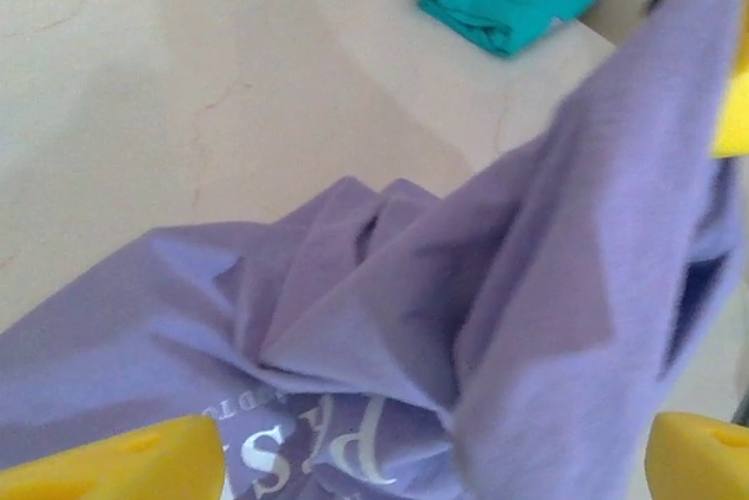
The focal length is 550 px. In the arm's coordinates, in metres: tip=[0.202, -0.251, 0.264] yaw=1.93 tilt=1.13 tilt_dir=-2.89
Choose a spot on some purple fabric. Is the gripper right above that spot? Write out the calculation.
Purple fabric: at (414, 363)
Where the gripper would land: below the image
Error right in the image ≈ 0.011 m
Error up in the image ≈ 0.053 m
Image right, in the arm's axes = (cos(yaw), sin(yaw)) = (cos(1.93), sin(1.93)) = (-0.352, 0.936)
Image up, in the arm's axes = (-sin(yaw), cos(yaw)) = (-0.936, -0.352)
Move = error right × image right + error up × image up = 0.011 × (-0.352, 0.936) + 0.053 × (-0.936, -0.352) = (-0.053, -0.008) m
Target = tip + move = (0.202, -0.251) + (-0.053, -0.008) = (0.149, -0.259) m
Length of the move = √((-0.053)² + (-0.008)²) = 0.054 m
Lined up (within 0.02 m)? 0.054 ≥ 0.02, so no
